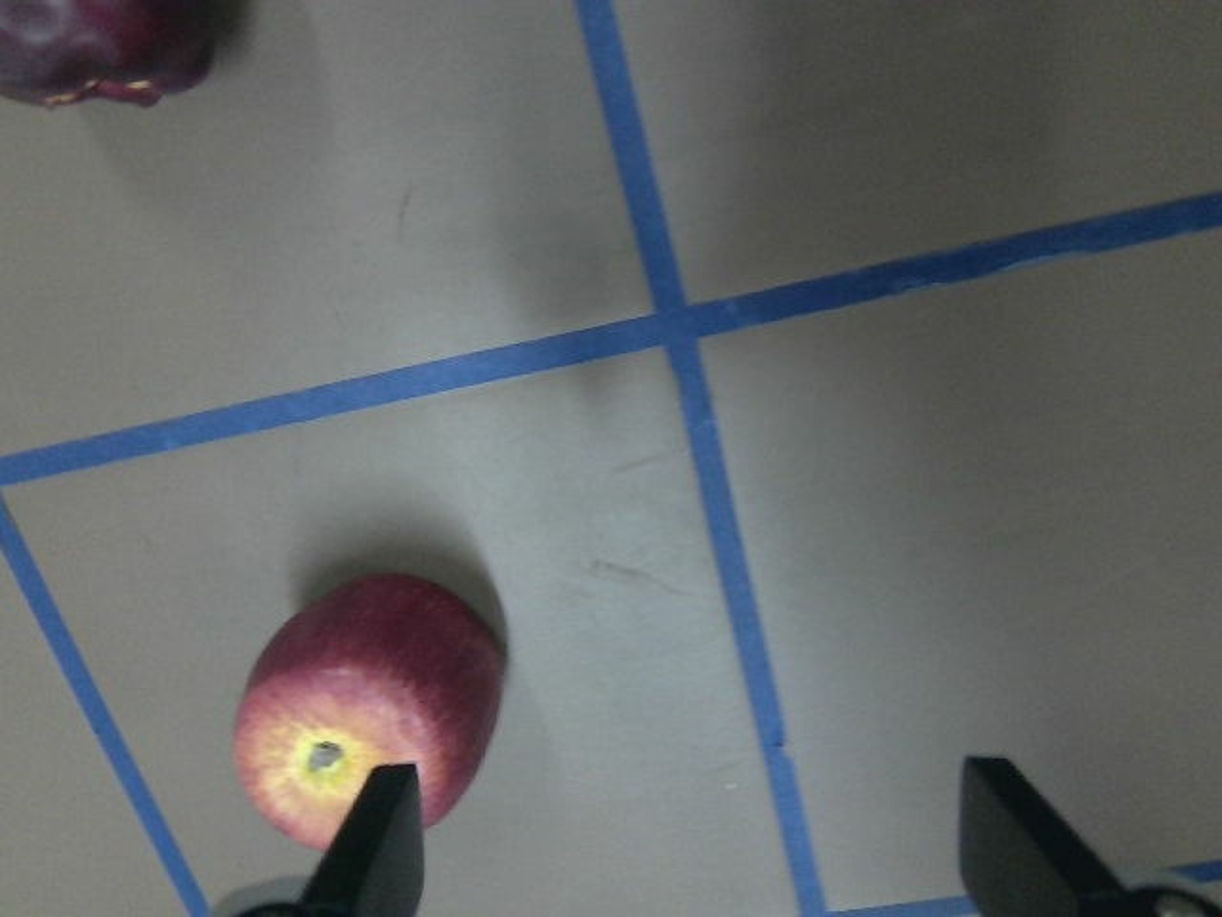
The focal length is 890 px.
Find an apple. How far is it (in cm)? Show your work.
Position in the image: (384, 673)
Edges: (258, 658), (477, 767)
Apparent size = sqrt((477 - 258)**2 + (767 - 658)**2) = 245 px
True size ~ 7.4 cm
Depth = focal length * true size / apparent size = 890 * 7.4 / 245 = 26.9 cm
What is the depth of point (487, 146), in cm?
25.5
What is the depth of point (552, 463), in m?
0.288
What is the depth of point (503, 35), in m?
0.244
